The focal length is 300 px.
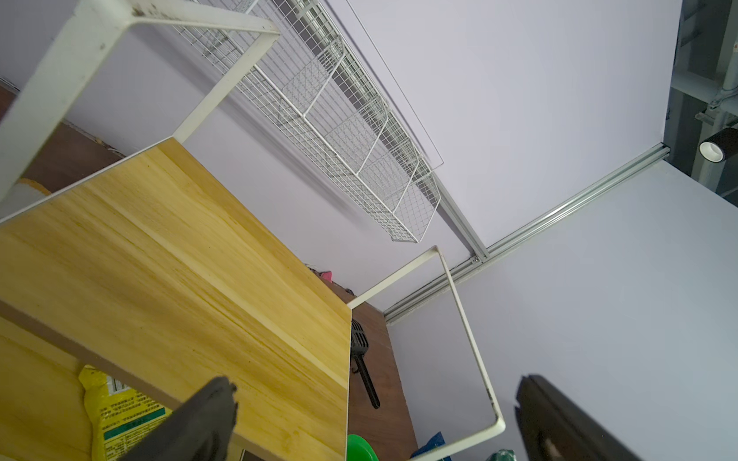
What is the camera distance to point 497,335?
844mm

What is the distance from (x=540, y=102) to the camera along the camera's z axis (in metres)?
0.636

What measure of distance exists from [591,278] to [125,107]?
1.071 m

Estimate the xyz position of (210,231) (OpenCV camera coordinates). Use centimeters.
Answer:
(-15.0, 0.0, 28.3)

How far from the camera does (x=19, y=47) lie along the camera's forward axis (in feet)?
1.302

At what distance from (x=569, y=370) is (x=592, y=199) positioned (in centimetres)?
45.7

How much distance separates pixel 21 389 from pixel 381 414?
641mm

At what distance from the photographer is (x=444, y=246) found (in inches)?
35.89

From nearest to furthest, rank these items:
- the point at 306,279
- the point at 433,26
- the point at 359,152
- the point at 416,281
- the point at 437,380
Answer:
the point at 306,279 → the point at 433,26 → the point at 359,152 → the point at 437,380 → the point at 416,281

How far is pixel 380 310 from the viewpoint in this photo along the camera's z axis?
1.036 m

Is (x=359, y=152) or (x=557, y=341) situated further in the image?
(x=557, y=341)

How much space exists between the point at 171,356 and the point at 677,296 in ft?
3.199

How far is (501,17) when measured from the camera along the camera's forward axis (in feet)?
1.675

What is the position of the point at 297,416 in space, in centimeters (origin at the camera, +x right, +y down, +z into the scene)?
(-6.1, 14.9, 26.0)

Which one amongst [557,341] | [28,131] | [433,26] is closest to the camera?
[28,131]

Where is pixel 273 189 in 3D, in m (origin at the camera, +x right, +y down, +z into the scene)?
(-0.212, -0.085, 0.660)

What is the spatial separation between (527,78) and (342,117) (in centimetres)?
38.3

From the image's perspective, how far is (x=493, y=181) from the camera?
756 millimetres

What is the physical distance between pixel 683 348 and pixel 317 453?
0.826m

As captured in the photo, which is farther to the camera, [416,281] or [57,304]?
[416,281]

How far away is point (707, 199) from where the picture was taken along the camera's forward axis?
2.399ft

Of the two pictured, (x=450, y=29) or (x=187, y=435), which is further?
(x=450, y=29)

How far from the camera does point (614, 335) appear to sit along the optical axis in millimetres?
713
